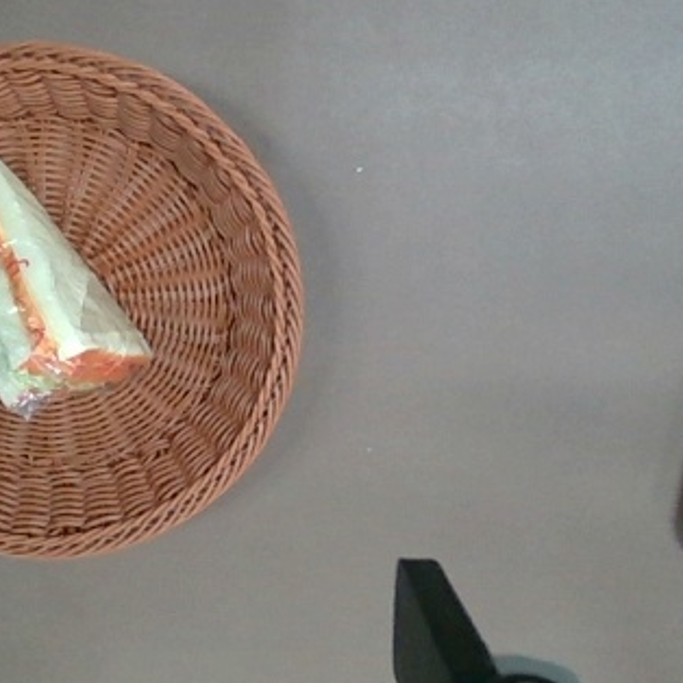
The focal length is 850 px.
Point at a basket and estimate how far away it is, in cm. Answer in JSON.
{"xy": [155, 192], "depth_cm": 49.5}
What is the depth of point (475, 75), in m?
0.502
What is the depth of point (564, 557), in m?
0.567
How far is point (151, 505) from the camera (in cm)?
49.9
